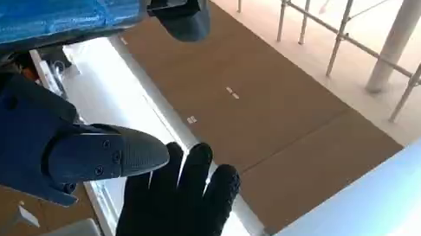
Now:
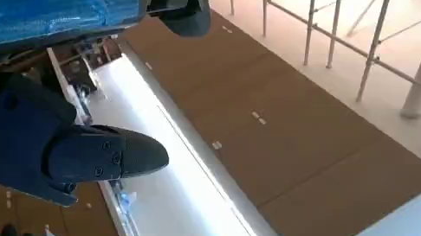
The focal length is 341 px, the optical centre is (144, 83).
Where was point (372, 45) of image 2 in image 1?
[342, 21]
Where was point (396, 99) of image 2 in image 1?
[362, 74]
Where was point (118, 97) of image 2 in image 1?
[93, 72]
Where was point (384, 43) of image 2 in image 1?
[353, 20]
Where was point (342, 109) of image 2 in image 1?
[312, 84]
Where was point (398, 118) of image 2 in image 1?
[364, 92]
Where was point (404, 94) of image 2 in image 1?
[370, 69]
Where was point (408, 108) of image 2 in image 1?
[372, 83]
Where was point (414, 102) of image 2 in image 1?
[378, 77]
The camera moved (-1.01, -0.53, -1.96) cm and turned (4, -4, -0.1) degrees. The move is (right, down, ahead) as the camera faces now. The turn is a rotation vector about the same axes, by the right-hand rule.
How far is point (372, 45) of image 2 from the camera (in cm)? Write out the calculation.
Match in image 1: (342, 21)
Lens distortion: small
With the camera's turn undone = (342, 21) rotated by (-4, 4, 0.1) degrees = (373, 44)
Parallax in x = 373 - 372 = 1 px, too small to triangulate
Depth ~ 258.9 cm
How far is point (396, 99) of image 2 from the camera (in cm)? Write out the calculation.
Match in image 1: (362, 74)
Lens distortion: small
With the camera's turn undone = (362, 74) rotated by (-4, 4, 0.1) degrees = (397, 98)
Parallax in x = 397 - 396 = 1 px, too small to triangulate
Depth ~ 244.0 cm
